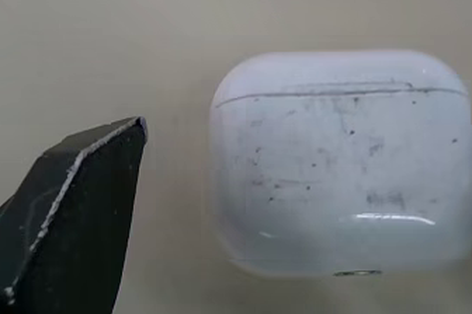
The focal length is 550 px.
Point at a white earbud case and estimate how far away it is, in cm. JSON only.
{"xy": [344, 161], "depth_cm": 9.5}
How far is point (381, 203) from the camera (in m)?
0.094
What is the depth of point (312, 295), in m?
0.096
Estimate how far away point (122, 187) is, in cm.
8.4
